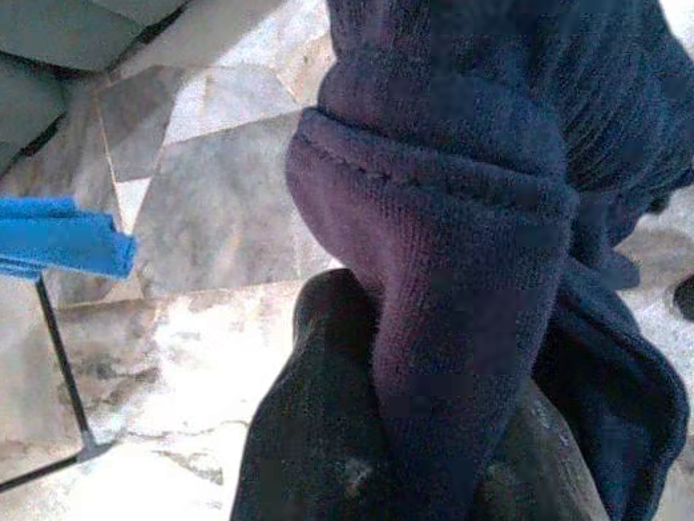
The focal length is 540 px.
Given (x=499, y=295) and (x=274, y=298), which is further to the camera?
(x=274, y=298)

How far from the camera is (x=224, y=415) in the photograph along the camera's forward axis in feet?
3.043

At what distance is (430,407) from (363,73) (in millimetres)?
40

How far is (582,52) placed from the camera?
0.073 metres

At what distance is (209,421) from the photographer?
939 millimetres

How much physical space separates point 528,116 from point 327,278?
0.038 meters

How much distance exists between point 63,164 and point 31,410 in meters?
0.526

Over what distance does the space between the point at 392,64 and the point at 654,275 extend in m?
0.712

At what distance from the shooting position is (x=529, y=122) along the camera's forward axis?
0.061m

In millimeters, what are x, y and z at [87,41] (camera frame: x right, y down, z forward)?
(-457, -384, 939)

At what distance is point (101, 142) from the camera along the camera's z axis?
1.081 metres

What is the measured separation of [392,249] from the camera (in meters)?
0.060

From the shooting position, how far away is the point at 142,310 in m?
1.016

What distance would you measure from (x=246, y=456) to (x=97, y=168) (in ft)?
3.786

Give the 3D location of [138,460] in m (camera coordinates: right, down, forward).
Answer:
(-0.393, 0.378, 1.000)

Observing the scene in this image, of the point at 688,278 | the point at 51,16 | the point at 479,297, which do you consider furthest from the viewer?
the point at 51,16

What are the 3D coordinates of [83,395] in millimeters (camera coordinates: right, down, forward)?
(-532, 272, 1069)

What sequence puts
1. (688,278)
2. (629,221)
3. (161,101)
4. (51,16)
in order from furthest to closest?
1. (161,101)
2. (51,16)
3. (688,278)
4. (629,221)

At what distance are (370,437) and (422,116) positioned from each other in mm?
36

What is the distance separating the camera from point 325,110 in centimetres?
7.3

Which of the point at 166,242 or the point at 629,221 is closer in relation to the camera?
the point at 629,221

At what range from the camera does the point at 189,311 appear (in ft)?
3.183

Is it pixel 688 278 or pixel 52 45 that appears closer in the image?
pixel 688 278
